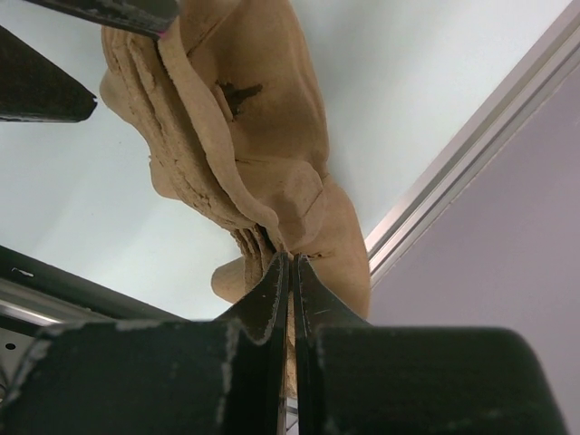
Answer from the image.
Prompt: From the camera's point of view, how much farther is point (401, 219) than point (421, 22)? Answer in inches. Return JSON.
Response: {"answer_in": 3.3}

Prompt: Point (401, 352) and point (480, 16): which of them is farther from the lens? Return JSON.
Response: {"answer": "point (480, 16)"}

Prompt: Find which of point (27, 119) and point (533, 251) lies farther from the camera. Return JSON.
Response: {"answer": "point (533, 251)"}

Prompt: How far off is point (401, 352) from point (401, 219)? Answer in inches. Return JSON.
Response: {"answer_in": 11.2}

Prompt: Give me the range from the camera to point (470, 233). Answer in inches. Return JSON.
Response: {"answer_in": 12.7}

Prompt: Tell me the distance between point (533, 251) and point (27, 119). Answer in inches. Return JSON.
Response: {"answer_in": 13.8}

